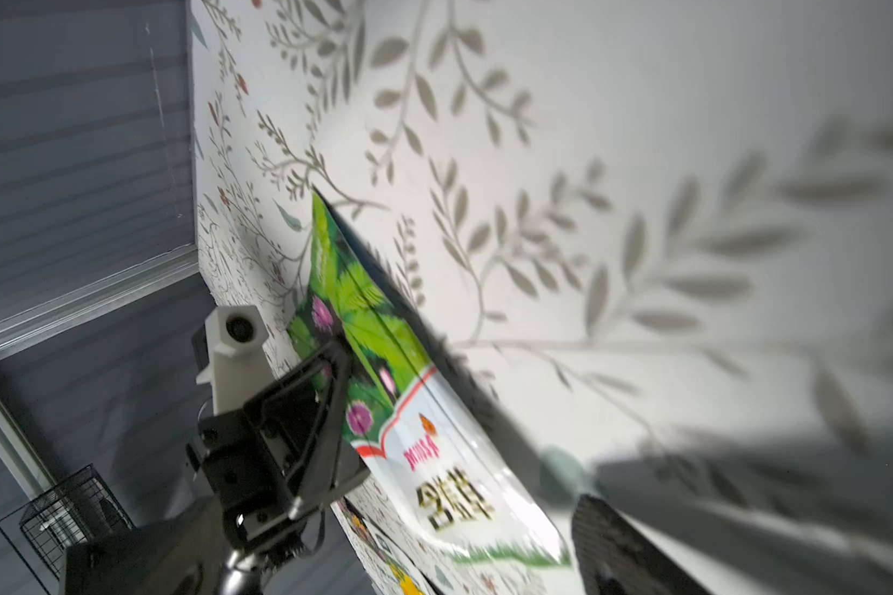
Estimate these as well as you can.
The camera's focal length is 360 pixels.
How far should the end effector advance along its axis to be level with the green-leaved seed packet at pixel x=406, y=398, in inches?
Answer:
2.1
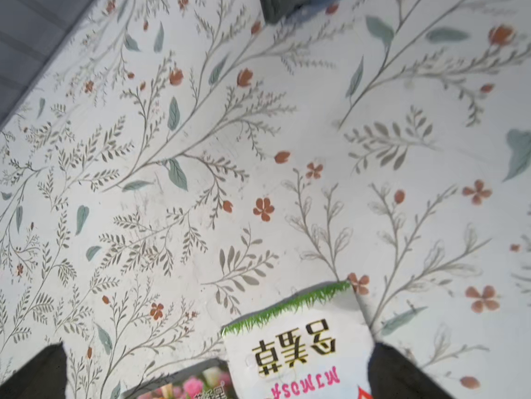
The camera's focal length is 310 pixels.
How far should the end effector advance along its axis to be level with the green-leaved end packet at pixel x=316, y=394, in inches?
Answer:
2.5
